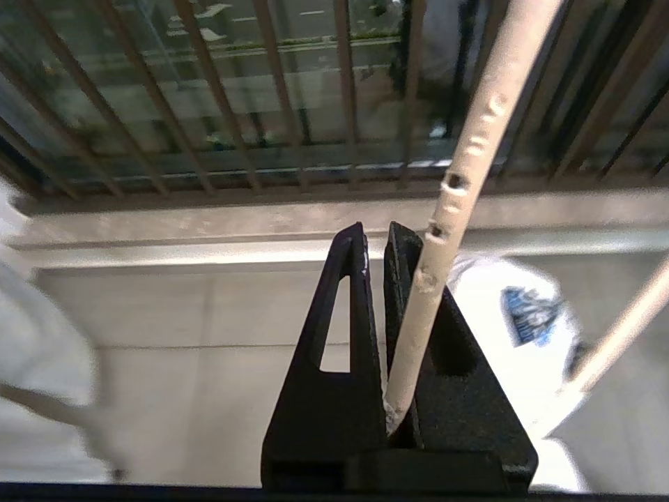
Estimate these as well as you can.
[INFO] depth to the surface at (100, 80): 0.91 m
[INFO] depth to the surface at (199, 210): 1.29 m
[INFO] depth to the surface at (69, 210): 1.30 m
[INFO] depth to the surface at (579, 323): 1.34 m
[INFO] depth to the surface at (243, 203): 1.25 m
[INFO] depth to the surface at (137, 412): 1.35 m
